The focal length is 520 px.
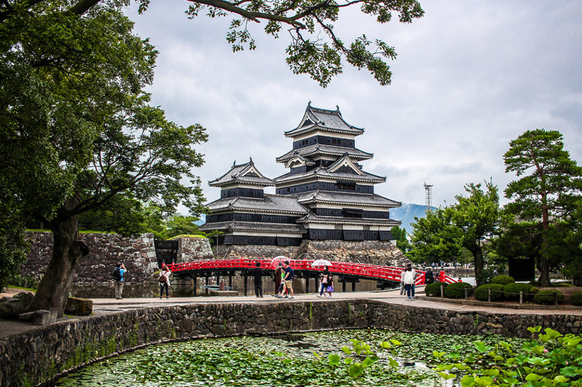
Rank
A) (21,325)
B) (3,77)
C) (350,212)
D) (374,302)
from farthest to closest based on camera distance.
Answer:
(350,212) → (374,302) → (21,325) → (3,77)

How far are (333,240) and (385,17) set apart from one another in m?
40.6

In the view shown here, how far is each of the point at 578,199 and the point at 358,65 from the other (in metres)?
14.1

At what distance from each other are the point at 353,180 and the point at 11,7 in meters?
47.0

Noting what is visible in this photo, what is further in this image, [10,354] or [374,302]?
[374,302]

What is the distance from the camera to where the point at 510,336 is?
50.8 ft

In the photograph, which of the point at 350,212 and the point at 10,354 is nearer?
the point at 10,354

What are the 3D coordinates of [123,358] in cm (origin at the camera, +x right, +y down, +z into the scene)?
(-422, 414, 1299)

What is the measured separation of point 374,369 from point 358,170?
146ft

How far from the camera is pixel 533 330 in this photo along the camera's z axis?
814cm

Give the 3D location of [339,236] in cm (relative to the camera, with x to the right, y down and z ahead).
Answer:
(484, 435, 5216)

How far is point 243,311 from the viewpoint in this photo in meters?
17.6

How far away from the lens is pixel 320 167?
5391 cm

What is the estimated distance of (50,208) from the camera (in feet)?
31.5

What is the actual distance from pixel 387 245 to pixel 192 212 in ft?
132

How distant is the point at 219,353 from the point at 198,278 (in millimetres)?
27809

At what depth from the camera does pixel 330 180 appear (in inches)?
2101

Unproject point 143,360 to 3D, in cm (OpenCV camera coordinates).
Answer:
(-359, 407, 1260)

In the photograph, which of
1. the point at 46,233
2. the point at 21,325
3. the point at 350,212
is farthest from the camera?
the point at 350,212

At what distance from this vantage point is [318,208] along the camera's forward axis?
5172 cm

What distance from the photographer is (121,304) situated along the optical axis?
1694 cm

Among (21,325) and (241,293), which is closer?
(21,325)

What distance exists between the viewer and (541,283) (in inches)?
884
